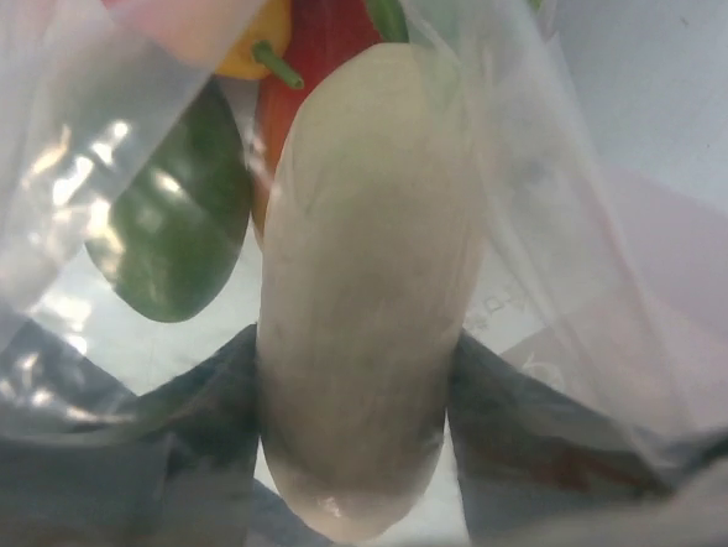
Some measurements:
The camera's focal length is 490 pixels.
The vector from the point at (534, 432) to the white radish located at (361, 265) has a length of 1.6 inches.
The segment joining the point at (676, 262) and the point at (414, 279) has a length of 5.7 inches.
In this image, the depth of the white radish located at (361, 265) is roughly 3.5 inches.
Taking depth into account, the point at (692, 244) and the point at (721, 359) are 2.1 inches apart.
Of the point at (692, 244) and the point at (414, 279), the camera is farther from the point at (692, 244).
